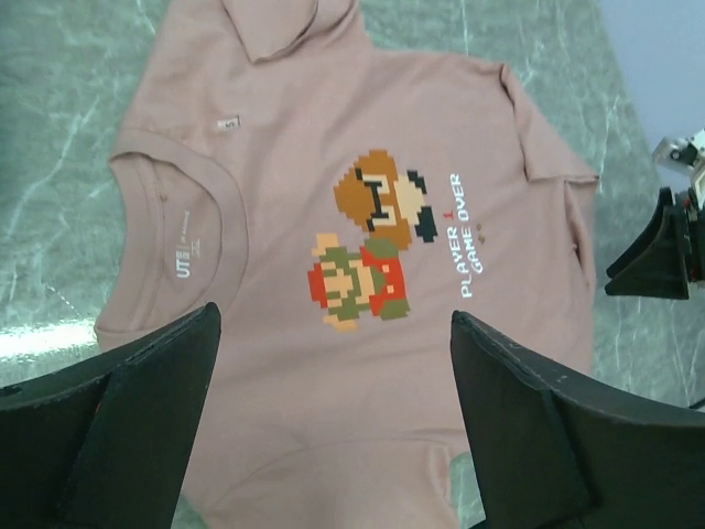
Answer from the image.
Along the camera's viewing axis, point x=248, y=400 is 33.1 centimetres out.
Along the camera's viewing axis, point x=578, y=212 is 57.6 centimetres out.
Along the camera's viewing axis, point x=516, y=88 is 57.8 centimetres out.
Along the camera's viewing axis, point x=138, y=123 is 34.6 centimetres out.
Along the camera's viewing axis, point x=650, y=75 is 73.7 centimetres out.
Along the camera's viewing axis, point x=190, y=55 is 38.0 centimetres out.
